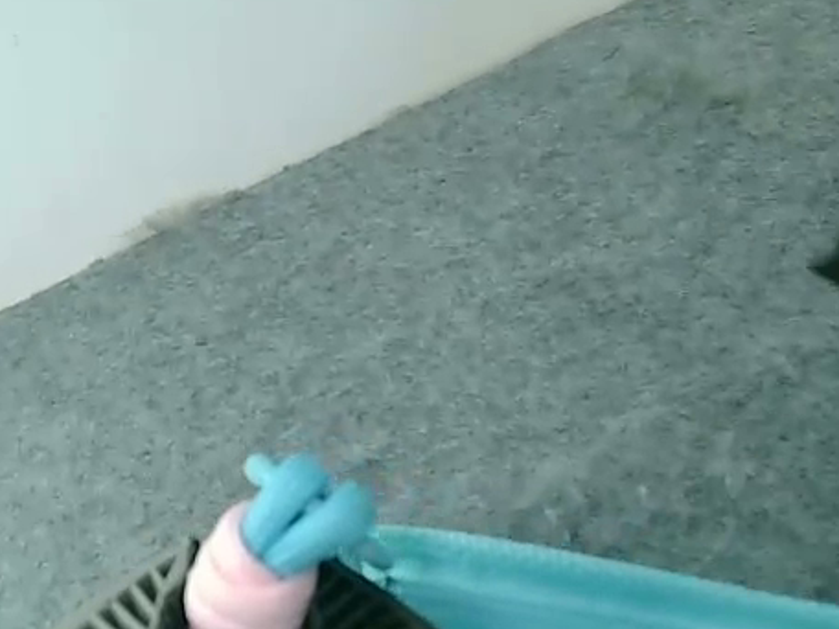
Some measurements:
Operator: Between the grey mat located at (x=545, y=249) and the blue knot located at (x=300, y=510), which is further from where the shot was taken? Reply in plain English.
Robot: Ranking the blue knot located at (x=300, y=510) and the grey mat located at (x=545, y=249) by depth, the farther comes out as the grey mat.
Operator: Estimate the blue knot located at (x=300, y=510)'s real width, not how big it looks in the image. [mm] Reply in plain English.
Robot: The blue knot located at (x=300, y=510) has a width of 14 mm.
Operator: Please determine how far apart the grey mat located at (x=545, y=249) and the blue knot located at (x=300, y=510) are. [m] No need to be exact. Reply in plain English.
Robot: In the real scene, the grey mat located at (x=545, y=249) and the blue knot located at (x=300, y=510) are separated by 0.32 m, point to point.
